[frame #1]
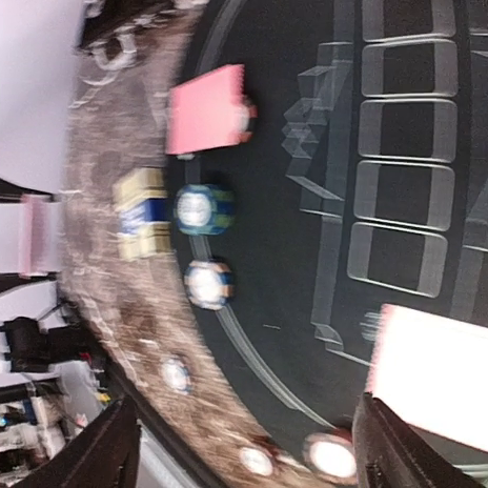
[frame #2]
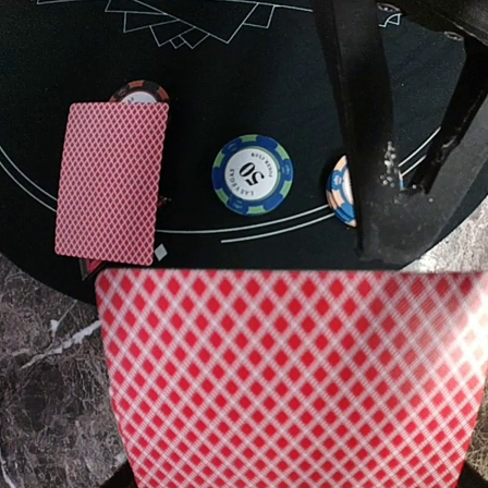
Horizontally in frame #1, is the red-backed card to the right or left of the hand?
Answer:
Right.
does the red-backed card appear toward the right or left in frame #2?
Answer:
Left.
